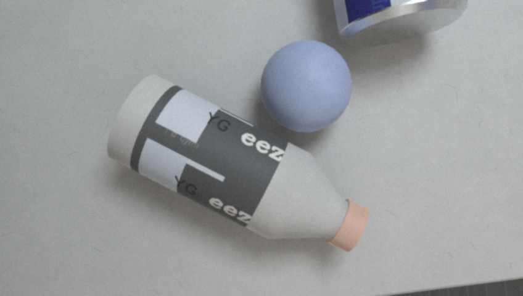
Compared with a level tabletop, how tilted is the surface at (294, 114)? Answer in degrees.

49

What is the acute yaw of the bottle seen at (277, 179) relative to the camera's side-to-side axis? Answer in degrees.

27

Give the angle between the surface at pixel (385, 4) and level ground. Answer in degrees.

31

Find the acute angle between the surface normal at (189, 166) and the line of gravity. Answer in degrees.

18

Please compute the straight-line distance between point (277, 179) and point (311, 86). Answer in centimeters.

6

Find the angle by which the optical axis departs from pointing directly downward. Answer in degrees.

1

